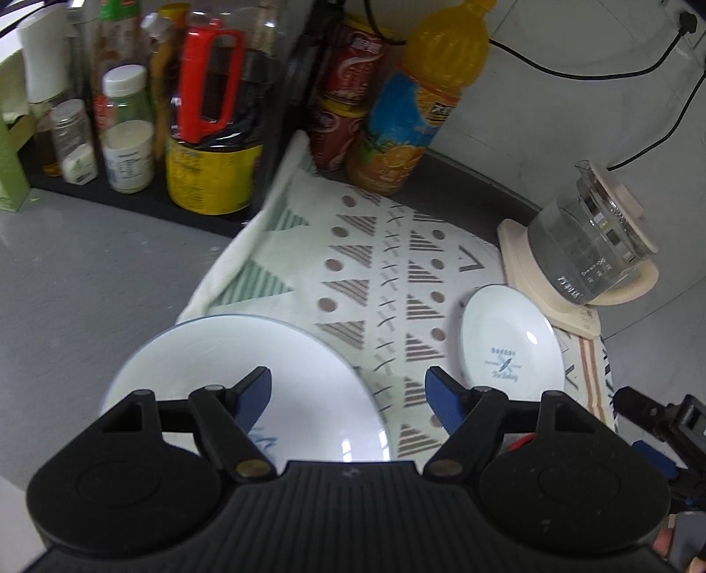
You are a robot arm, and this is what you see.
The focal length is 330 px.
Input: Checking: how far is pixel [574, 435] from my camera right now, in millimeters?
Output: About 62 mm.
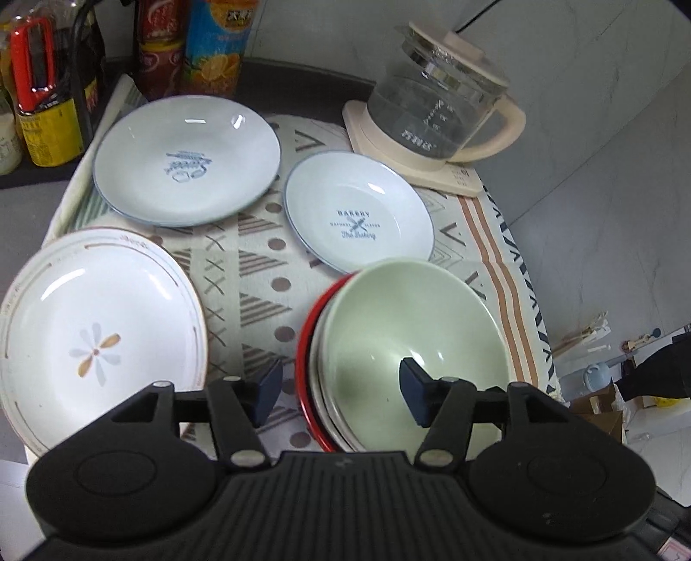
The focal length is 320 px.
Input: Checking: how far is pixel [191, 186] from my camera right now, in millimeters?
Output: About 289 mm.
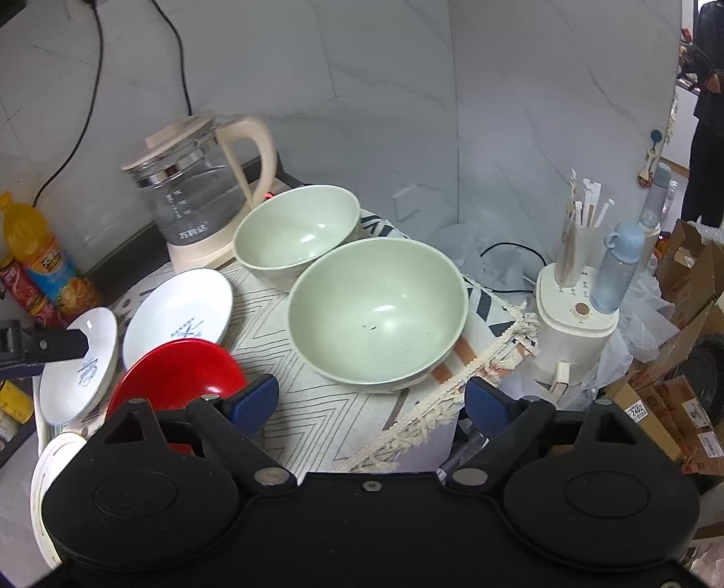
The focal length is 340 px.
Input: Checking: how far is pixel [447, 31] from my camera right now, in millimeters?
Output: About 634 mm.
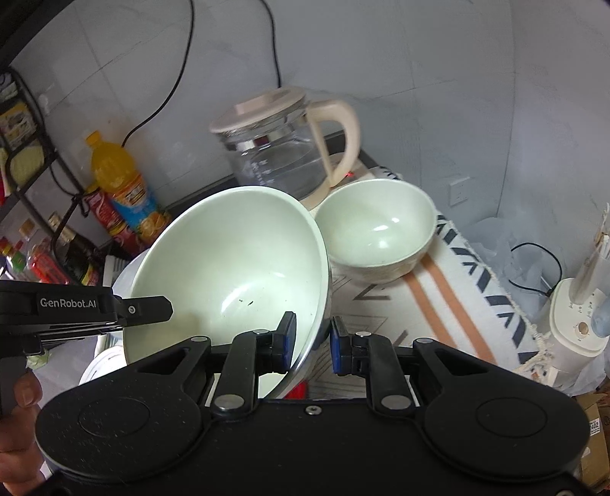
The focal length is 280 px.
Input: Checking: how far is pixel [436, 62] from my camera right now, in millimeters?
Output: About 485 mm.
